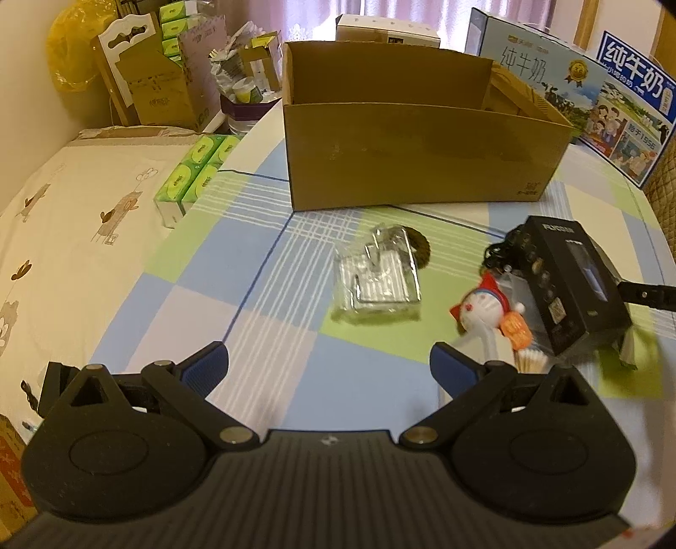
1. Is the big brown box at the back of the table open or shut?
Open at the top
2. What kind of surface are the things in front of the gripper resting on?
They are on a table covered with a blue, green and white checked cloth.
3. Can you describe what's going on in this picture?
A black two-fingered gripper with blue pads reaches over a table holding a large brown cardboard box, a clear plastic package, a black box and a small white and red figurine. Behind the table are milk cartons and a light purple curtain, while green packs and more boxes sit on the left beside a cream sheet with animal drawings.
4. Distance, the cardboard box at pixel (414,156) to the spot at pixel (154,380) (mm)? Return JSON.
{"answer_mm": 288}
